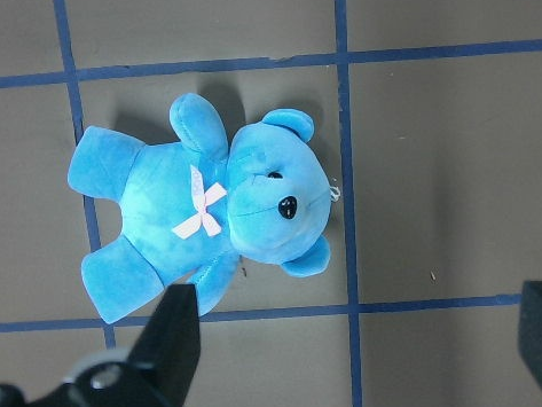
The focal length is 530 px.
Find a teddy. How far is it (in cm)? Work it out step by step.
Location: (204, 205)
Endpoints: (169, 111), (226, 289)
Apparent size = sqrt((226 - 169)^2 + (289 - 111)^2) = 187 px
Real size ≈ 15.0 cm
Depth = focal length * real size / apparent size = 530 * 15.0 / 187 = 42.5 cm
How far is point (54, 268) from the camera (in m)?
0.489
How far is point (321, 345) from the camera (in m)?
0.499
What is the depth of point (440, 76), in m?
0.469
